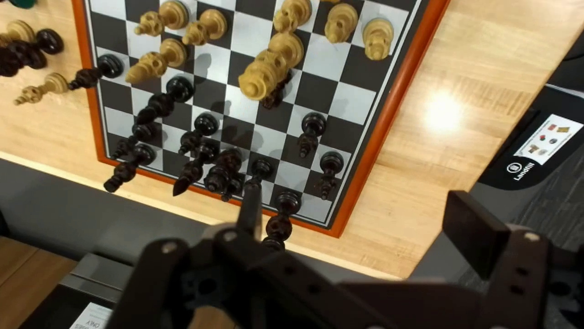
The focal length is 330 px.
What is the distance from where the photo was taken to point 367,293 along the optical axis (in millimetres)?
90

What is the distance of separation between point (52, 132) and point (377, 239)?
0.51 metres

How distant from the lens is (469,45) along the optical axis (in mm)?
316

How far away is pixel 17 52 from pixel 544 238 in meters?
0.49

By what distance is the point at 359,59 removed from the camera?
326 millimetres

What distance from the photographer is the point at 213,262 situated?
0.359ft

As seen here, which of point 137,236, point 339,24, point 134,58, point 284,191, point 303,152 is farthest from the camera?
point 137,236

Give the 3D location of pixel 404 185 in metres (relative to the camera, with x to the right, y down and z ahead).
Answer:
(0.141, 0.026, 0.423)

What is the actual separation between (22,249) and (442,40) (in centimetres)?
290.4

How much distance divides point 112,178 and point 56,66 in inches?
6.90

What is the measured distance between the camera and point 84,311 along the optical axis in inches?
80.10

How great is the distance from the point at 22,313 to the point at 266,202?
2333 millimetres

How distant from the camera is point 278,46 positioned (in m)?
0.31

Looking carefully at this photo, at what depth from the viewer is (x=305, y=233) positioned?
50.9 cm

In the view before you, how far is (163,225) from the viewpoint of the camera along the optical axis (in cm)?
198.7

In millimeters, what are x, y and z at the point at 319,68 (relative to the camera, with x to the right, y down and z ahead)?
(27, -98, 341)

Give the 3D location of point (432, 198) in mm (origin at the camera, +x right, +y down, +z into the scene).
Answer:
(177, 43, 425)

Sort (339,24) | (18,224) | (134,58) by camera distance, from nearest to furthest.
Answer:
(339,24)
(134,58)
(18,224)

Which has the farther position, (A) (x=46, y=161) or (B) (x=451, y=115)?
(A) (x=46, y=161)

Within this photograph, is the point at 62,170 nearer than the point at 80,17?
No

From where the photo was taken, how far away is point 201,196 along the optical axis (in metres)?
0.51

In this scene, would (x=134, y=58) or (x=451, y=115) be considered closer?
(x=451, y=115)

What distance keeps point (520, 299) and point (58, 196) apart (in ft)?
8.21
